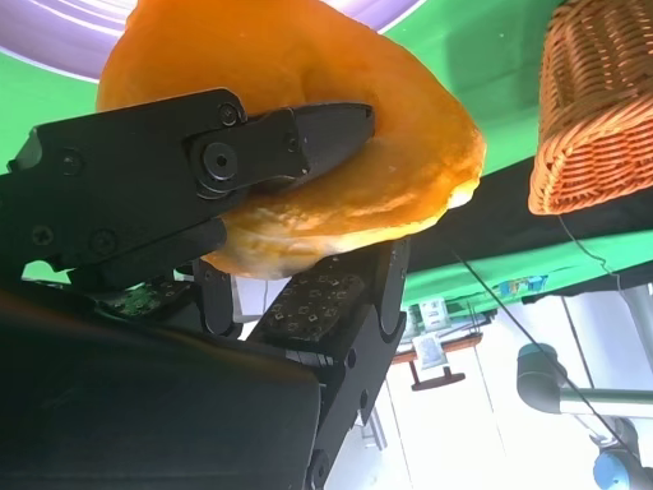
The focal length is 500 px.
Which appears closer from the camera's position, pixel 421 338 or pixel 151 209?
pixel 151 209

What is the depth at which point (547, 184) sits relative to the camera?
30.4 centimetres

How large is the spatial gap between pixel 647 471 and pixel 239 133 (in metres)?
1.653

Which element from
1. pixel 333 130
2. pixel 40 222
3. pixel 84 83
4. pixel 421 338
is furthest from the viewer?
pixel 421 338

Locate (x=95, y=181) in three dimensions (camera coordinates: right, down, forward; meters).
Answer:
(-0.044, -0.012, 0.093)

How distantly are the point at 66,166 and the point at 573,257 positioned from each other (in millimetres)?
839

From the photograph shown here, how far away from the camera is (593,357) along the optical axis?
160.2 cm

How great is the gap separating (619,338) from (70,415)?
1827 mm

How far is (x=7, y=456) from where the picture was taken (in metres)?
0.060

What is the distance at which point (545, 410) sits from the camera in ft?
4.163

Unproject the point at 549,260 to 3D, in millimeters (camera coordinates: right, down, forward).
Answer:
(360, 26, 799)

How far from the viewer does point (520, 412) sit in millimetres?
1644

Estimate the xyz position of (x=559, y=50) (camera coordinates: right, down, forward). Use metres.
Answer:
(0.132, -0.110, 0.278)

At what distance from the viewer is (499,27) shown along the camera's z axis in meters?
0.283

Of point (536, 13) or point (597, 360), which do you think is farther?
point (597, 360)

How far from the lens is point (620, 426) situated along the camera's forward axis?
4.602 feet

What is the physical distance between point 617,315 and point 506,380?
413mm

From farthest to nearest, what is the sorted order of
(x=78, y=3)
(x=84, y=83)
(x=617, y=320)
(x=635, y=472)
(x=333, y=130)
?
(x=617, y=320) > (x=635, y=472) > (x=84, y=83) > (x=78, y=3) > (x=333, y=130)

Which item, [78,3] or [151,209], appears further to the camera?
[78,3]

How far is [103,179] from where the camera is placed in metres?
0.094

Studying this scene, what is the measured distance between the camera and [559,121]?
252 millimetres

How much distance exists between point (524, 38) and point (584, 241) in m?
0.573

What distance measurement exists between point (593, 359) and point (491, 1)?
1.632 metres
